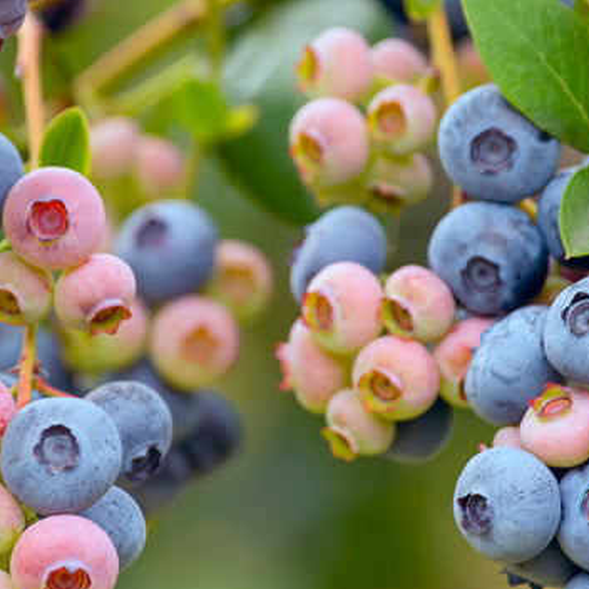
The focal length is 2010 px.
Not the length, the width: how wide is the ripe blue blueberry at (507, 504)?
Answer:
1.5 centimetres
